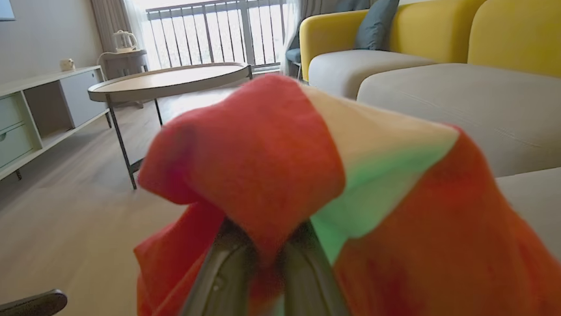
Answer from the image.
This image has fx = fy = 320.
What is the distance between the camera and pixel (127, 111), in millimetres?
2964

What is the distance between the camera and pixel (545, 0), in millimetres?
1128

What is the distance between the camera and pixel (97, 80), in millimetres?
2282

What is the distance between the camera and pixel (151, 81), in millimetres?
1416

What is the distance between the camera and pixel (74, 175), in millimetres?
1706

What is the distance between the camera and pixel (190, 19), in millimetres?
3312

